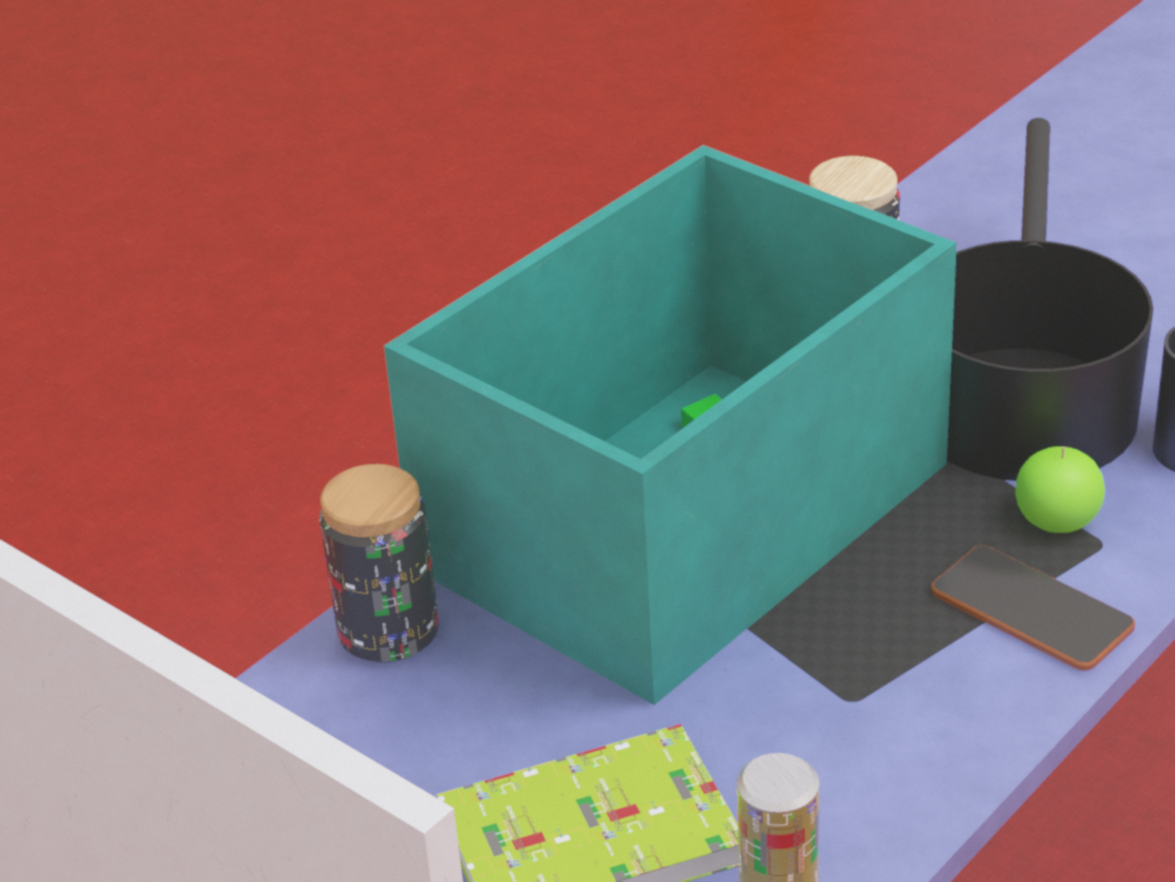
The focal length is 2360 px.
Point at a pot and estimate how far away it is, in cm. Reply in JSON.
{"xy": [1043, 328], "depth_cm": 210.6}
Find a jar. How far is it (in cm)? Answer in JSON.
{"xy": [379, 563], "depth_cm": 177.1}
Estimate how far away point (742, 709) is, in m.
1.773
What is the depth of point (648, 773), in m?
1.693
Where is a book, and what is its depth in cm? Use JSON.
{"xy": [598, 817], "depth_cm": 166.1}
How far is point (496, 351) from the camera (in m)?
1.884
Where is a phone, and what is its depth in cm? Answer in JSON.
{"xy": [1033, 608], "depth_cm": 183.4}
